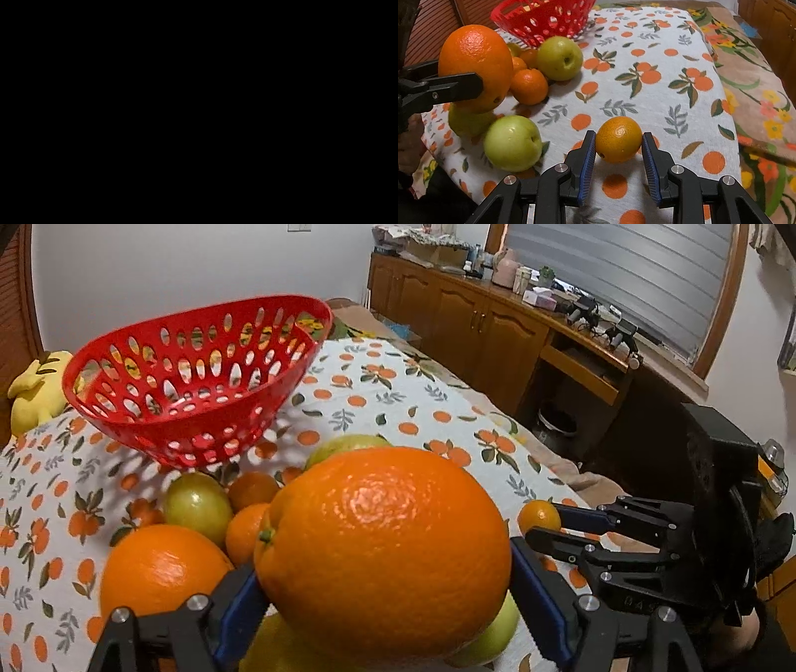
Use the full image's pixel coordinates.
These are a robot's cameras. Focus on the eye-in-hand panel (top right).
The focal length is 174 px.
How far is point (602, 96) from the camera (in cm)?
19.4
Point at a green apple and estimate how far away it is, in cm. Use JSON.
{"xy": [559, 58], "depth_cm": 18.5}
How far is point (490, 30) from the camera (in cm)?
11.3
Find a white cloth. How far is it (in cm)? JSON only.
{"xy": [651, 51], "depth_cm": 25.2}
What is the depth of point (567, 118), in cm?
17.6
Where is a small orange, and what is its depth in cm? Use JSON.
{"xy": [619, 139], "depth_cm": 10.9}
